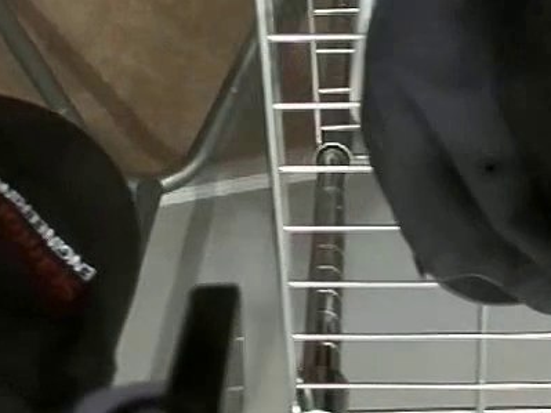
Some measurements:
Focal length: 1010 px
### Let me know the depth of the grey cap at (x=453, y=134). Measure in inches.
around 14.3in

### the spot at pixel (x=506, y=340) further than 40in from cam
no

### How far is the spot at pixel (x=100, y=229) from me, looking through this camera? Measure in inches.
around 20.4in

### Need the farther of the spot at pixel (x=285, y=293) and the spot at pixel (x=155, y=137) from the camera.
the spot at pixel (x=155, y=137)

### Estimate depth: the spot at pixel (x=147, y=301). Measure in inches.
around 49.6in

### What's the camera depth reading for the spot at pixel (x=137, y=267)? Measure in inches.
around 21.6in

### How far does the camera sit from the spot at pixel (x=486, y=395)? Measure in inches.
around 19.7in

